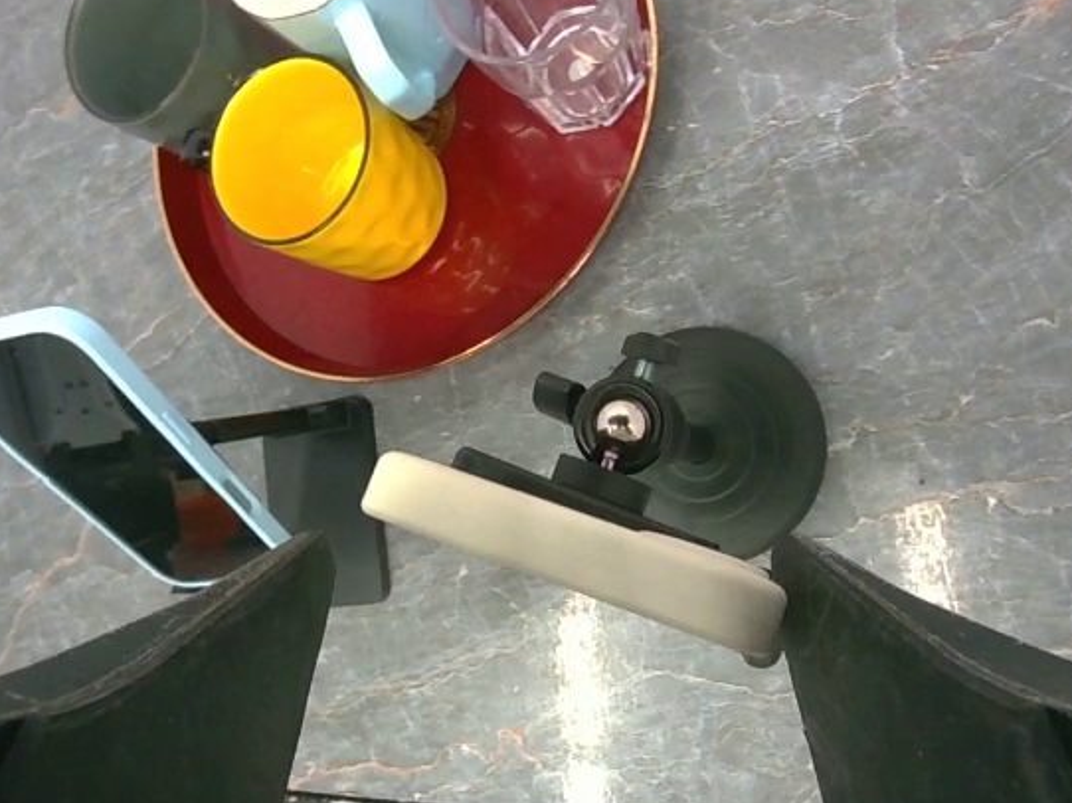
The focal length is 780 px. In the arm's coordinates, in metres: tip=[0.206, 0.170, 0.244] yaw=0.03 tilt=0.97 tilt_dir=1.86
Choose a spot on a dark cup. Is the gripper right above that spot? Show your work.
Dark cup: at (161, 48)
Spot straight below the gripper: (550, 552)
Gap right in the picture ~ -0.291 m
Gap up in the picture ~ 0.257 m
Picture right, in the arm's axes = (cos(yaw), sin(yaw)) = (cos(0.03), sin(0.03)) = (1.000, 0.030)
Picture up, in the arm's axes = (-sin(yaw), cos(yaw)) = (-0.030, 1.000)
Move = gap right * picture right + gap up * picture up = -0.291 * (1.000, 0.030) + 0.257 * (-0.030, 1.000) = (-0.299, 0.248) m
Goal = tip + move = (0.206, 0.170) + (-0.299, 0.248) = (-0.093, 0.418) m
Distance to move = sqrt((-0.299)**2 + 0.248**2) = 0.388 m
Lined up (within 0.02 m)? 0.388 >= 0.02, so no
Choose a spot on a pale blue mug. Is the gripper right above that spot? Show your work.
Pale blue mug: at (368, 18)
Spot straight below the gripper: (550, 552)
Gap right in the picture ~ -0.127 m
Gap up in the picture ~ 0.210 m
Picture right, in the arm's axes = (cos(yaw), sin(yaw)) = (cos(0.03), sin(0.03)) = (1.000, 0.030)
Picture up, in the arm's axes = (-sin(yaw), cos(yaw)) = (-0.030, 1.000)
Move = gap right * picture right + gap up * picture up = -0.127 * (1.000, 0.030) + 0.210 * (-0.030, 1.000) = (-0.133, 0.206) m
Goal = tip + move = (0.206, 0.170) + (-0.133, 0.206) = (0.073, 0.376) m
Distance to move = sqrt((-0.133)**2 + 0.206**2) = 0.245 m
Lined up (within 0.02 m)? 0.245 >= 0.02, so no
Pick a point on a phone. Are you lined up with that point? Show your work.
Phone: at (42, 378)
Spot straight below the gripper: (550, 552)
Gap right in the picture ~ -0.208 m
Gap up in the picture ~ 0.053 m
Picture right, in the arm's axes = (cos(yaw), sin(yaw)) = (cos(0.03), sin(0.03)) = (1.000, 0.030)
Picture up, in the arm's axes = (-sin(yaw), cos(yaw)) = (-0.030, 1.000)
Move = gap right * picture right + gap up * picture up = -0.208 * (1.000, 0.030) + 0.053 * (-0.030, 1.000) = (-0.210, 0.047) m
Goal = tip + move = (0.206, 0.170) + (-0.210, 0.047) = (-0.004, 0.217) m
Distance to move = sqrt((-0.210)**2 + 0.047**2) = 0.215 m
Lined up (within 0.02 m)? 0.215 >= 0.02, so no
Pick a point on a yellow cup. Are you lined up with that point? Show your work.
Yellow cup: at (323, 177)
Spot straight below the gripper: (550, 552)
Gap right in the picture ~ -0.210 m
Gap up in the picture ~ 0.185 m
Picture right, in the arm's axes = (cos(yaw), sin(yaw)) = (cos(0.03), sin(0.03)) = (1.000, 0.030)
Picture up, in the arm's axes = (-sin(yaw), cos(yaw)) = (-0.030, 1.000)
Move = gap right * picture right + gap up * picture up = -0.210 * (1.000, 0.030) + 0.185 * (-0.030, 1.000) = (-0.216, 0.179) m
Goal = tip + move = (0.206, 0.170) + (-0.216, 0.179) = (-0.010, 0.349) m
Distance to move = sqrt((-0.216)**2 + 0.179**2) = 0.281 m
Lined up (within 0.02 m)? 0.281 >= 0.02, so no
